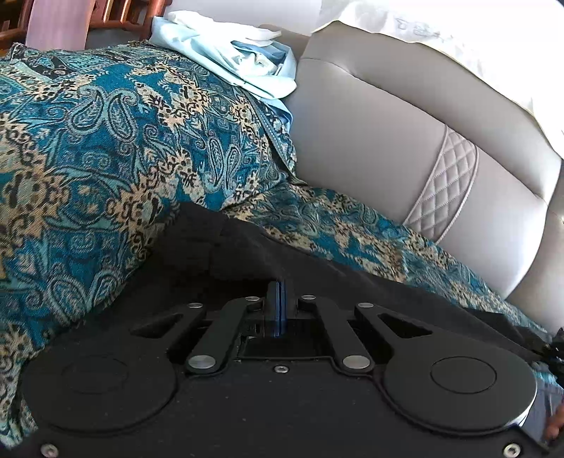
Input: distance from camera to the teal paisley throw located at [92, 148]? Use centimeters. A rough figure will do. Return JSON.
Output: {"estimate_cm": 18}
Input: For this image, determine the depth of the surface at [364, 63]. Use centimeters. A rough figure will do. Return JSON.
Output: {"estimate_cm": 46}
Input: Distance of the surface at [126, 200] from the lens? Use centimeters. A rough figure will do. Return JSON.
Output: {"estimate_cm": 21}
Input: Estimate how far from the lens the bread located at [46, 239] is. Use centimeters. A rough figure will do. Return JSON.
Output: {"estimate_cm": null}
